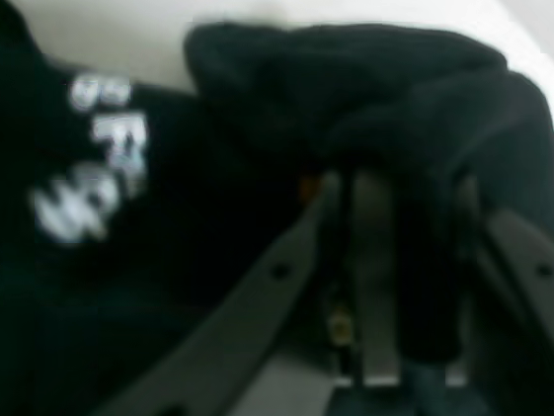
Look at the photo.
### Judge whether the surface at x=545, y=73 lies more than 20 cm away from the camera. Return JSON.
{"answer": true}

### What distance is the surface at x=423, y=12 from the camera at, in centimetres? Return JSON.
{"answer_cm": 39.9}

### the depth at the surface at x=528, y=45, in centimetres? Return JSON.
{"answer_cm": 43.6}

### Who's closer to the camera, the surface at x=481, y=20 or the surface at x=228, y=343? Return JSON.
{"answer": "surface at x=228, y=343"}

### How far is it from the surface at x=187, y=12 over to the surface at x=423, y=12, in centimetres? Return JSON.
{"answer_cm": 17.5}

### Find the distance between the surface at x=187, y=12 and the camera. Use centimetres. Return JSON.
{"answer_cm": 33.4}

### how far apart the surface at x=228, y=343 and the surface at x=528, y=45
Use centimetres. Return JSON.
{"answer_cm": 45.4}

